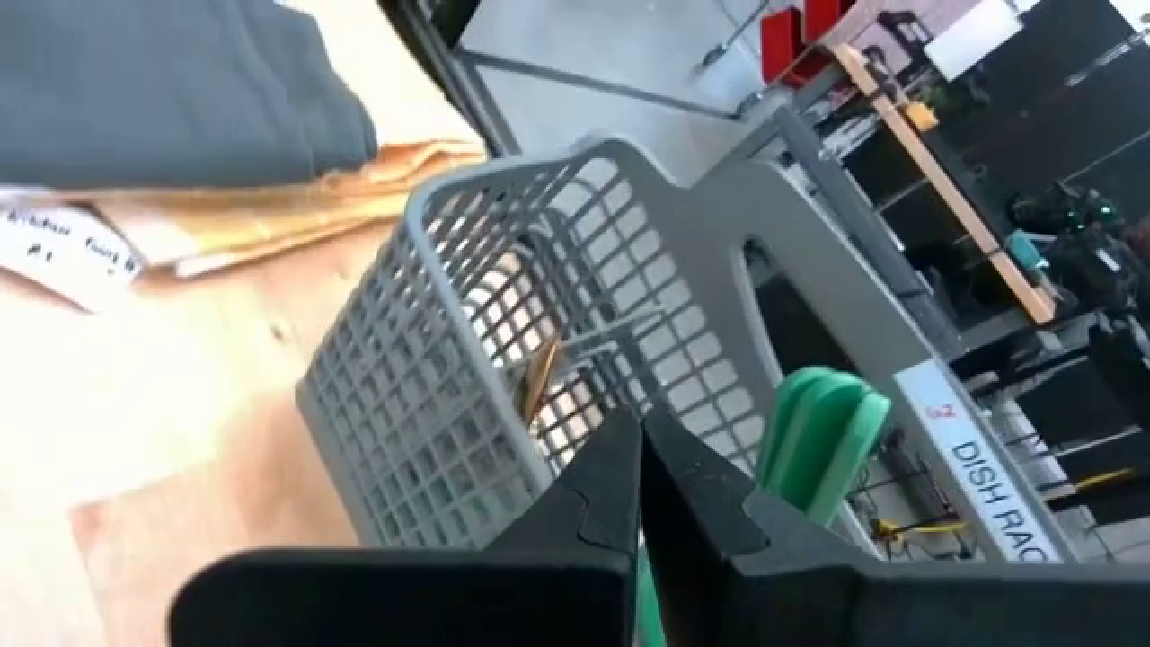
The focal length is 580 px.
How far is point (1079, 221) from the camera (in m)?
2.083
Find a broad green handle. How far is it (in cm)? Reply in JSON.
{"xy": [818, 441], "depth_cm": 13.7}
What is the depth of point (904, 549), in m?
2.166
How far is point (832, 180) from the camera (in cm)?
232.2
